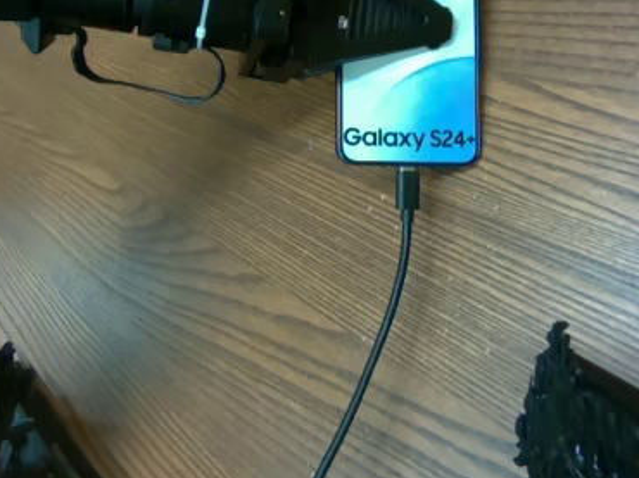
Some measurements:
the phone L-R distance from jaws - right by 6.8 cm
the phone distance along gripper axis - 20.8 cm
